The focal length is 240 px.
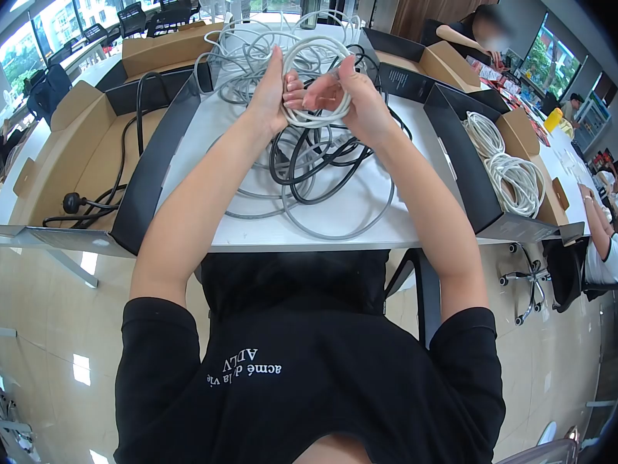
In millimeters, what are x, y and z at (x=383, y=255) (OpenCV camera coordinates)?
(173, 53, 533)

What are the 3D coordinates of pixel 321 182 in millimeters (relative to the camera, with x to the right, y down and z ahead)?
(18, -68, 321)

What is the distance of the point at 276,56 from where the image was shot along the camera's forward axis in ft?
0.787

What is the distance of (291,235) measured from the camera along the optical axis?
28.7 cm

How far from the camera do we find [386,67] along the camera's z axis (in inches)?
16.23

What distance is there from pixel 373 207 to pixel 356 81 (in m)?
0.170

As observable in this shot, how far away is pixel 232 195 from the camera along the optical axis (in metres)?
0.266

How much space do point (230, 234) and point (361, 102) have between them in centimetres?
21.4

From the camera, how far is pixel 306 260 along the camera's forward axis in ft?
1.247

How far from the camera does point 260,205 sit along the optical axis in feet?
0.978

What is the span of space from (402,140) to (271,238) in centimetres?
19.6

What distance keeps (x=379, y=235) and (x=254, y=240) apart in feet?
0.528

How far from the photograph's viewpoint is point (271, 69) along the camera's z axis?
24.1cm

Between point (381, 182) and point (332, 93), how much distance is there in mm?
153

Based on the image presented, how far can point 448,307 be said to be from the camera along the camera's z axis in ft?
0.848

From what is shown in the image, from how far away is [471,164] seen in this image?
1.237ft

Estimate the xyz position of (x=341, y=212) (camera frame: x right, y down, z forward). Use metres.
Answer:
(0.043, -0.026, 0.308)

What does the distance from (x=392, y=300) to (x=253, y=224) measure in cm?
96.7

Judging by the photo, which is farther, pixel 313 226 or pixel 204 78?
pixel 204 78

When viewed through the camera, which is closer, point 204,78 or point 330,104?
point 330,104
